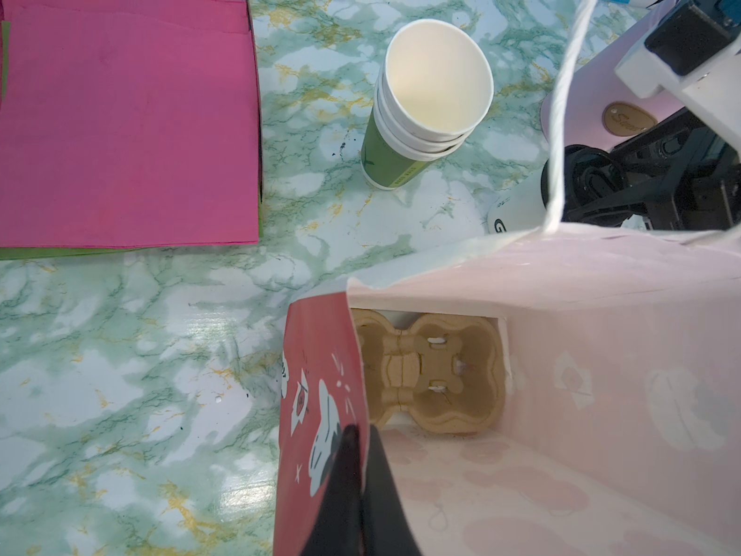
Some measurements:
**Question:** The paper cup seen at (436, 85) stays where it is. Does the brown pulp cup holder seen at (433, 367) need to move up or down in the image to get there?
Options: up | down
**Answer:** up

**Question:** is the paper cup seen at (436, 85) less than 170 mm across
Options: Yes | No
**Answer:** Yes

